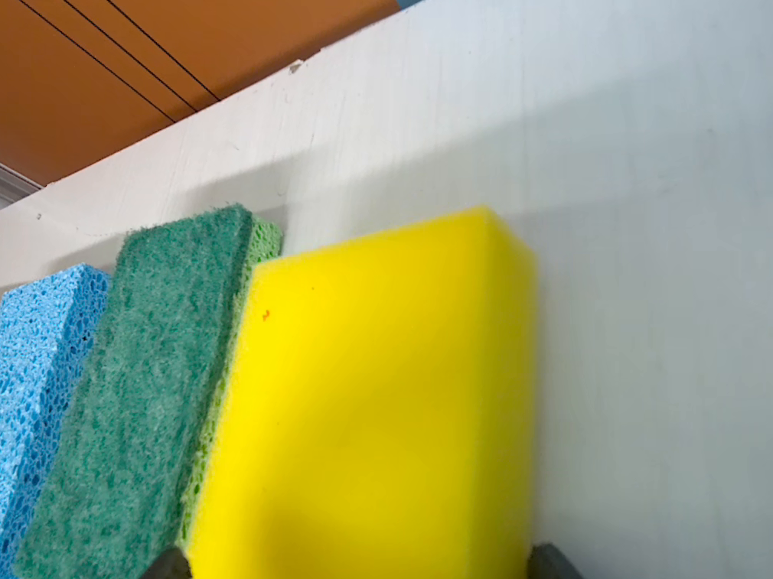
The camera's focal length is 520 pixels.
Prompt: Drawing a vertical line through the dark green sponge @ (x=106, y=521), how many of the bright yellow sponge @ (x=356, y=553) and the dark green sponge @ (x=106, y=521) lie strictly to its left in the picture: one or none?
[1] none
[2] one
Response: [1] none

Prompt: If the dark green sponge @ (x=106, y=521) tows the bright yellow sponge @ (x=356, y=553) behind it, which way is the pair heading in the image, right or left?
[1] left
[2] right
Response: [1] left

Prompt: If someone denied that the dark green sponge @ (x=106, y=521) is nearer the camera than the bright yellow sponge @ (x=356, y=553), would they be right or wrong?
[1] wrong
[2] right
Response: [2] right

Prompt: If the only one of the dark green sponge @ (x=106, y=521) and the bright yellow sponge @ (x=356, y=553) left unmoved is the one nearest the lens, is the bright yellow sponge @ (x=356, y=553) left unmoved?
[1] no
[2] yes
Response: [2] yes

